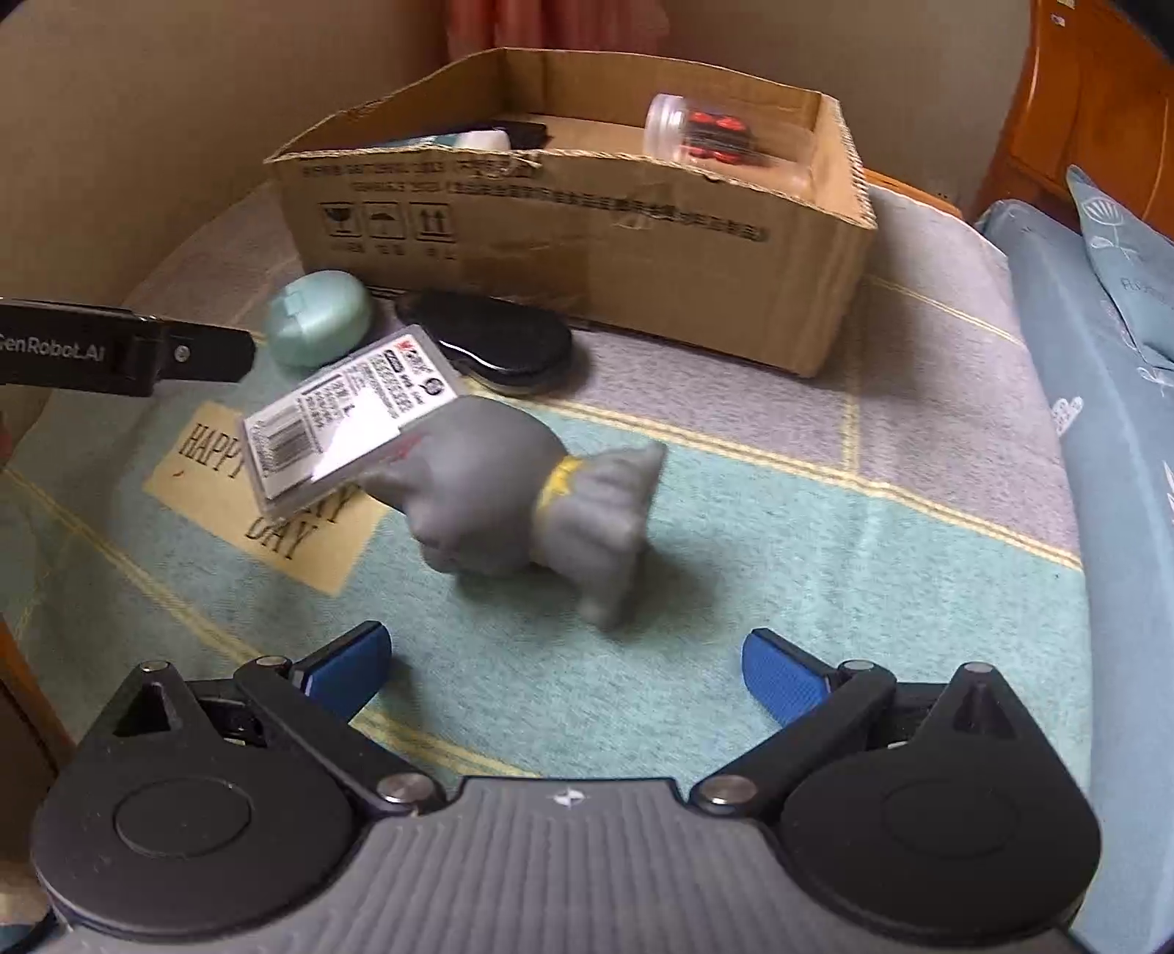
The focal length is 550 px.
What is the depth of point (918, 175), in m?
0.88
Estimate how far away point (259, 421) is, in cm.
18.9
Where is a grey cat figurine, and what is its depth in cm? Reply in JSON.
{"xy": [491, 494], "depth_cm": 13.2}
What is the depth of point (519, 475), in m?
0.14
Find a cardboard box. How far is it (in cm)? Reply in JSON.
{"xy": [585, 227], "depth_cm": 18.1}
